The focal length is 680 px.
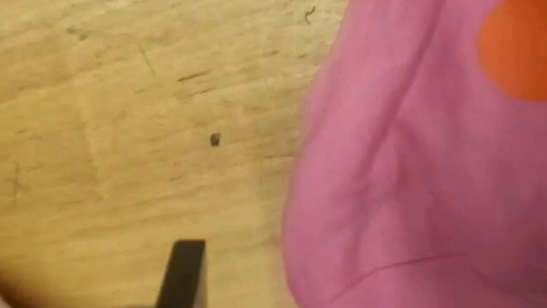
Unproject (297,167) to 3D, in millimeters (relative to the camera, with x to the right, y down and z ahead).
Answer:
(8, 5, 225)

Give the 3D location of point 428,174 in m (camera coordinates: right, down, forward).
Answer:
(0.047, 0.006, 0.209)

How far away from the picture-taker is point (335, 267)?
8.89 inches

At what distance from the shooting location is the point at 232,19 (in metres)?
0.24

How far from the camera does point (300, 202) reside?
224 millimetres

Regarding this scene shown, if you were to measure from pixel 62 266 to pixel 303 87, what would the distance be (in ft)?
0.41

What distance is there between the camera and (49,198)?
0.27m

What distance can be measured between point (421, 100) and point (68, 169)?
0.470 ft

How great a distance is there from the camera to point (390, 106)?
0.21m

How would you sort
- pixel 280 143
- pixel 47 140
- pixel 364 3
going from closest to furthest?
pixel 364 3
pixel 280 143
pixel 47 140

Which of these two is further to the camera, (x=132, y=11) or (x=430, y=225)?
(x=132, y=11)

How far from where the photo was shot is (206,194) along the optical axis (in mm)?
250

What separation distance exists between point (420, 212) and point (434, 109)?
0.03 meters

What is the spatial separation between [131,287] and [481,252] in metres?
0.14

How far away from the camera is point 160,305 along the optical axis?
0.415ft

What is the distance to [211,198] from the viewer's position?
0.25m

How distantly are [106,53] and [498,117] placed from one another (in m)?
0.14

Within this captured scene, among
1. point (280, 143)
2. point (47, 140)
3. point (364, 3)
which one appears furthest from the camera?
point (47, 140)

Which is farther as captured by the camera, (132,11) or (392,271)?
(132,11)

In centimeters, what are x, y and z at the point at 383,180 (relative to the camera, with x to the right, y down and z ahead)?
(3.5, 0.9, 21.5)

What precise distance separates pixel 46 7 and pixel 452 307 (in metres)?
0.19

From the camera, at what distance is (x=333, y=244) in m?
0.22

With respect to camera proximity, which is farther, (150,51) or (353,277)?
(150,51)
